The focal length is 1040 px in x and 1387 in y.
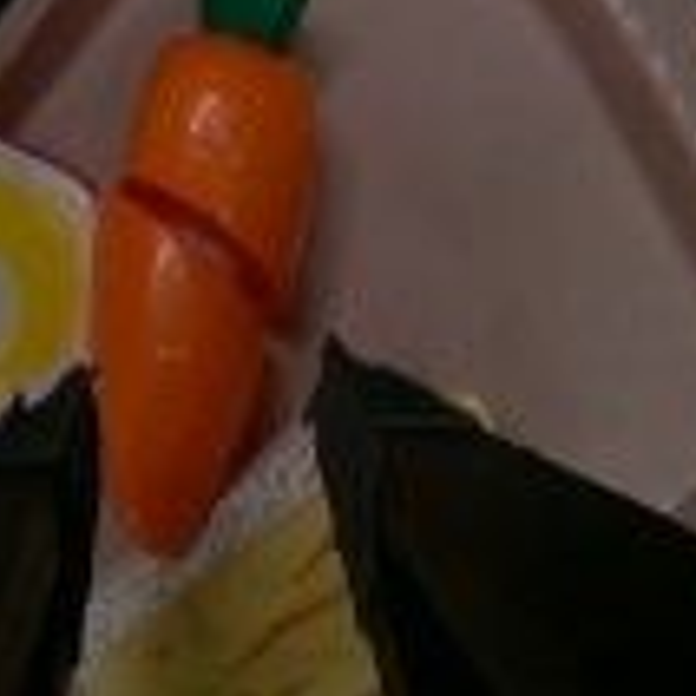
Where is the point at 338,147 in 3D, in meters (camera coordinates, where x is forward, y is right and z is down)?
(0.196, -0.002, -0.028)

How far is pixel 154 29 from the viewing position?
194 mm

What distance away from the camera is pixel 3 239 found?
6.74 inches

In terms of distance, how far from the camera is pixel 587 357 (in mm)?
196

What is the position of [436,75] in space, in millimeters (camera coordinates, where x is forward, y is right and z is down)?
(195, 16, -38)

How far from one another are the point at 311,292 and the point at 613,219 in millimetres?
55

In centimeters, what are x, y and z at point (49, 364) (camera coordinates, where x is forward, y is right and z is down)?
(17.4, -5.2, 0.2)

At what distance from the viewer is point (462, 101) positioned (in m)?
0.194

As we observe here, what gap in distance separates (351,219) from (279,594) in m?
0.054

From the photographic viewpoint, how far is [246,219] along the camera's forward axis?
0.558 ft

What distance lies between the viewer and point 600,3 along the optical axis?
18.8 centimetres

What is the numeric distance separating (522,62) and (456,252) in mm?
28

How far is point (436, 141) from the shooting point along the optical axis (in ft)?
0.641

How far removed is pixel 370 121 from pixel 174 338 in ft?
0.173

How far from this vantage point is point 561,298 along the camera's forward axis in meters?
0.196

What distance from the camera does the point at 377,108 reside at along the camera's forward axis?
195 millimetres
